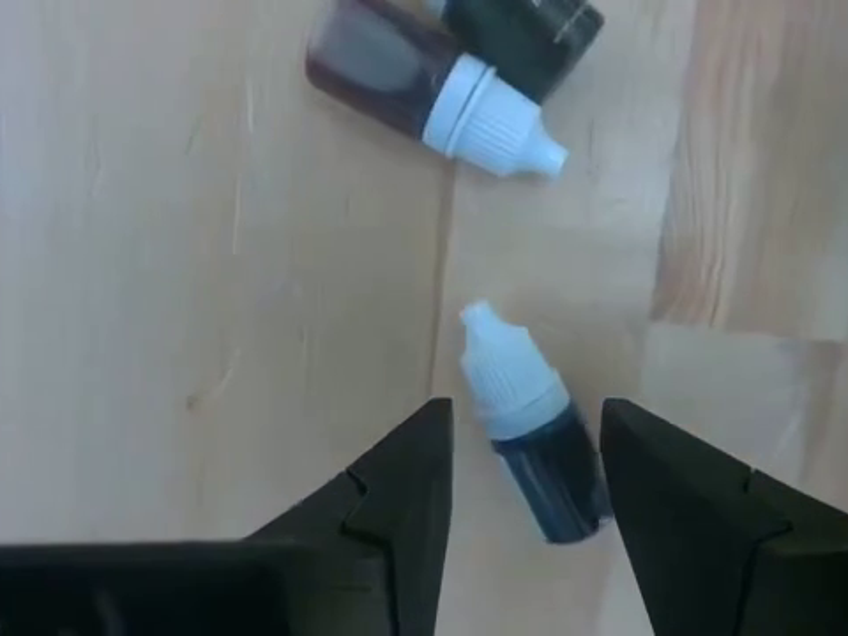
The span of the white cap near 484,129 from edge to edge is 1.5 centimeters.
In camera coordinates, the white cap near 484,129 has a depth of 10.1 centimeters.
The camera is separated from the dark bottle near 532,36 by 9.8 centimeters.
